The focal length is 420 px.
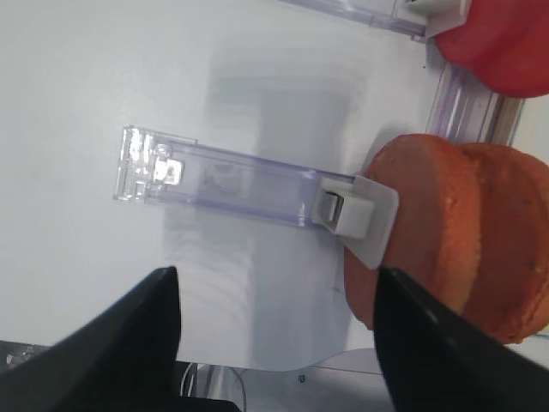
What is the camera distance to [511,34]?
17.4 cm

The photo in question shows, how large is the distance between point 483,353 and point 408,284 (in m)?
0.030

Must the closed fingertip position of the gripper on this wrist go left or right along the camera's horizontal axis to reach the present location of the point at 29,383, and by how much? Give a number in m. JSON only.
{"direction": "left", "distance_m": 0.039}

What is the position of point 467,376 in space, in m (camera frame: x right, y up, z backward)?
(0.031, -0.030, -0.068)

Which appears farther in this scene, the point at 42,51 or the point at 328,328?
the point at 328,328

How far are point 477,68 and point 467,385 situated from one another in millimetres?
180

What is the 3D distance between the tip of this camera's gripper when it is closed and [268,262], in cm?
12.4

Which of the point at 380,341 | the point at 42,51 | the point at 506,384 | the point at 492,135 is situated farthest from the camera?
the point at 492,135

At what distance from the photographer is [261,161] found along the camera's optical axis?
23.1cm

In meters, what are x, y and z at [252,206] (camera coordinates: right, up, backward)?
(-0.013, -0.011, -0.236)

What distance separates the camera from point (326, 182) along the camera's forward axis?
0.238 m

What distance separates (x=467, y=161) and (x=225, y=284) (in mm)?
146

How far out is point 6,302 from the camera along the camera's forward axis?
227 mm

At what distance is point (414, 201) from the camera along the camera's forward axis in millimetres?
172

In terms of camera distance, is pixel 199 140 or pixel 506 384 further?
pixel 199 140

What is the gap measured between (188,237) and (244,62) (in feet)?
0.327

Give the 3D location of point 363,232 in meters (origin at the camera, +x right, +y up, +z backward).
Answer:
(0.042, -0.022, -0.202)

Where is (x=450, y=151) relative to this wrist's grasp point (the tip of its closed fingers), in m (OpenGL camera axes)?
(0.069, 0.042, -0.048)

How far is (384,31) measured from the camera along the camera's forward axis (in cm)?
22.9

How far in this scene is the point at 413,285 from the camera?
0.104 m

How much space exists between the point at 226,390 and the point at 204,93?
17.9 centimetres

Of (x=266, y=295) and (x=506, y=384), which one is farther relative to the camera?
(x=266, y=295)

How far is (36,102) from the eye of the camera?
21.0 centimetres

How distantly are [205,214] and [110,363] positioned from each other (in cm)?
16.0

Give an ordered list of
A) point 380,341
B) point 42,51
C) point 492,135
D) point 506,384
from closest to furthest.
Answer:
1. point 506,384
2. point 380,341
3. point 42,51
4. point 492,135

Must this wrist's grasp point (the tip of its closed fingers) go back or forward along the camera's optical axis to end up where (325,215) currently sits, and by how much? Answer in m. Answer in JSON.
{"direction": "forward", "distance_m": 0.092}

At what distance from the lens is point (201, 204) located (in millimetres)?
231
